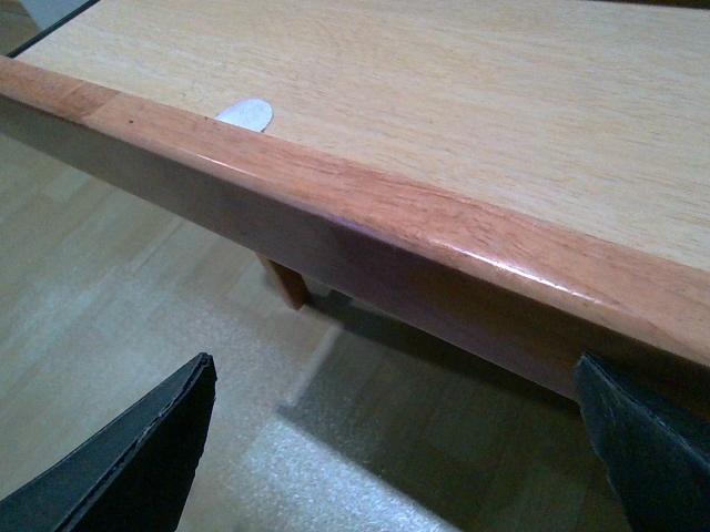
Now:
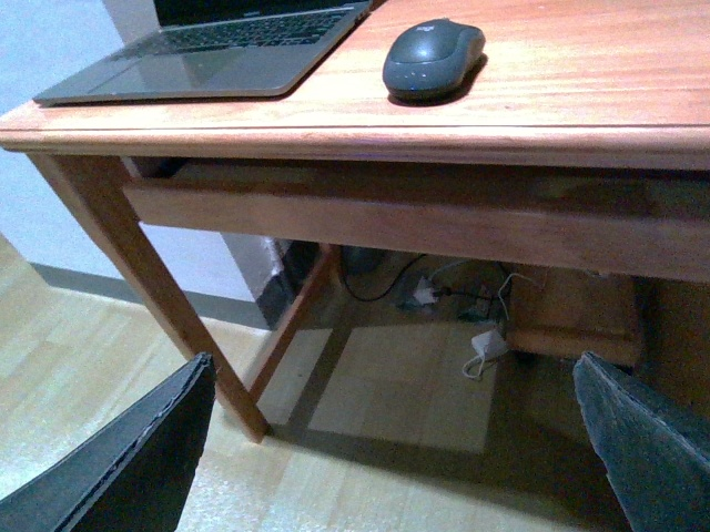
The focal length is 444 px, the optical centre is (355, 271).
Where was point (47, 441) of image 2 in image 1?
[96, 269]
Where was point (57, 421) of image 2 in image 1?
[106, 252]
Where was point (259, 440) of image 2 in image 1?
[297, 307]
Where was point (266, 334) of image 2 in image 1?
hidden
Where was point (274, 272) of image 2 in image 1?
hidden
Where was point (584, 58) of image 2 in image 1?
out of view
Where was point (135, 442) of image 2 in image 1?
on the gripper
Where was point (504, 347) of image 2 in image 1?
hidden
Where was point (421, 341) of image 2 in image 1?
hidden
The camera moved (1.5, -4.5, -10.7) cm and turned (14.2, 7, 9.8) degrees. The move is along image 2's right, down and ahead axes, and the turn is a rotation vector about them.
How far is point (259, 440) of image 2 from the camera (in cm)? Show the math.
Match in image 1: (297, 307)
Lens distortion: small
Without the rotation = (297, 307) rotated by (-14.2, -7, -9.8) degrees = (253, 440)
Shift in x = 253 - 259 = -6 px, too small to triangulate
Depth by eye ≈ 93.2 cm
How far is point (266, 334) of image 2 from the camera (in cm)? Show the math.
Match in image 1: hidden, so can't triangulate
Depth by eye ≈ 115.9 cm
